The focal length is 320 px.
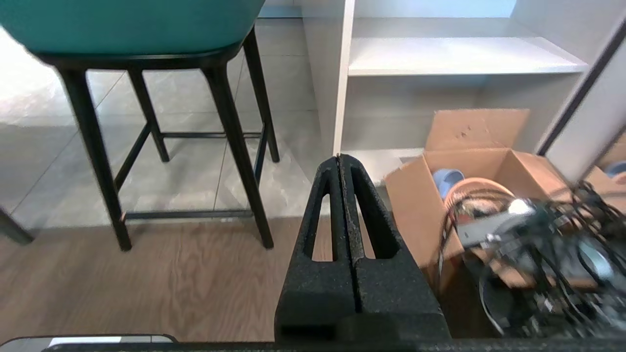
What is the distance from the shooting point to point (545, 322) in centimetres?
45.6

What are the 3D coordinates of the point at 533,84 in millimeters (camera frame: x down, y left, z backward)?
(-257, -611, -877)

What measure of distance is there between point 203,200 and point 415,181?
657 millimetres

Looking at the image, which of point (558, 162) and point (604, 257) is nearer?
point (604, 257)

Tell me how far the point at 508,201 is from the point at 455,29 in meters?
0.484

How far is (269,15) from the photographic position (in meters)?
2.289

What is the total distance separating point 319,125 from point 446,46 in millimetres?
643

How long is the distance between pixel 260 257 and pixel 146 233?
1.160ft

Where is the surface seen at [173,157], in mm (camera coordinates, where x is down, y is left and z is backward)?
(-72, 524, -1173)

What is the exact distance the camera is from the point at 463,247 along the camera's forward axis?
696 mm

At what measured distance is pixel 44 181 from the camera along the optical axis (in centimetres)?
107.6

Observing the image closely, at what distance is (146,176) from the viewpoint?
1101 mm

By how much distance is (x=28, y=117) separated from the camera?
1347 mm

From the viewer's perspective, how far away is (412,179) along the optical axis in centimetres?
82.8

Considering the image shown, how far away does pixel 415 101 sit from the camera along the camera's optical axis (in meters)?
1.147

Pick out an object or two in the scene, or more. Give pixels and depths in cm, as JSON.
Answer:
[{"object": "teal stool", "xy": [132, 22], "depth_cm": 45.6}]
